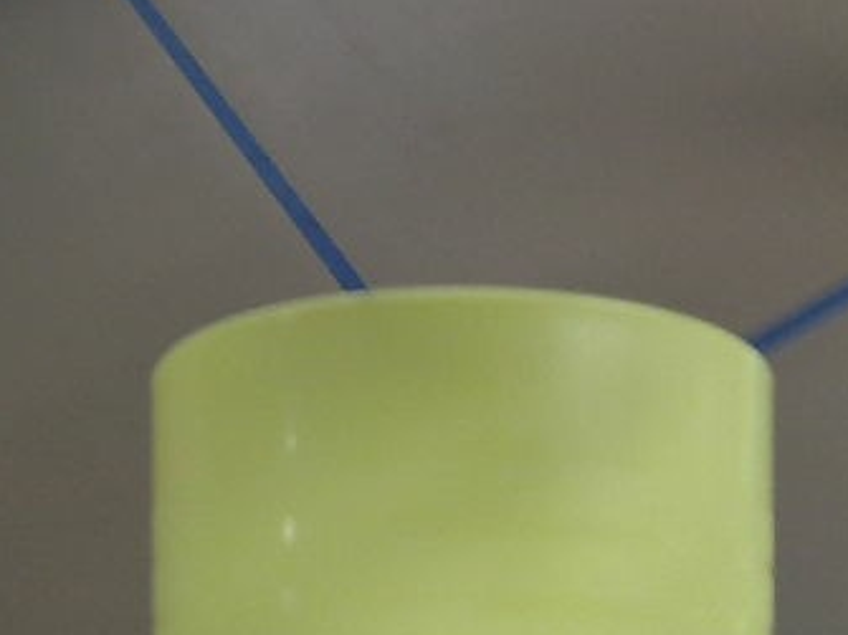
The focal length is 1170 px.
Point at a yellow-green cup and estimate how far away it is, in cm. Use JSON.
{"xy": [464, 519], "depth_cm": 13.3}
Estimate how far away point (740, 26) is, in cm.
63.0
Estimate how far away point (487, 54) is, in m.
0.61
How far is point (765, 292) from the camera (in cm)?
52.4
